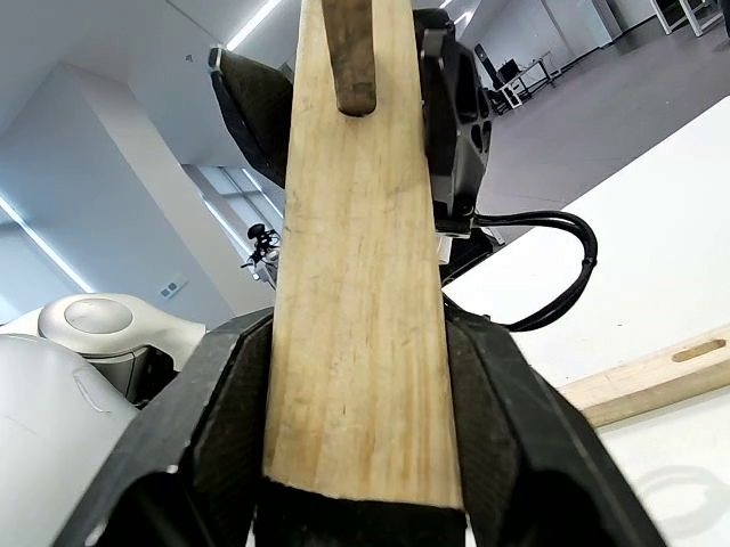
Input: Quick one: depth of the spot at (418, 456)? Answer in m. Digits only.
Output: 0.071
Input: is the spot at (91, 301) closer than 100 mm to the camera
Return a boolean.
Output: False
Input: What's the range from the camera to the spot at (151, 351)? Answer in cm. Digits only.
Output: 26.6
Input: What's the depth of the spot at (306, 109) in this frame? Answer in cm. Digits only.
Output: 11.0
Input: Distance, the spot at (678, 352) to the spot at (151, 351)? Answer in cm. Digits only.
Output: 40.1
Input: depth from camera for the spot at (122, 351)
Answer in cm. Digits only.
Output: 25.1
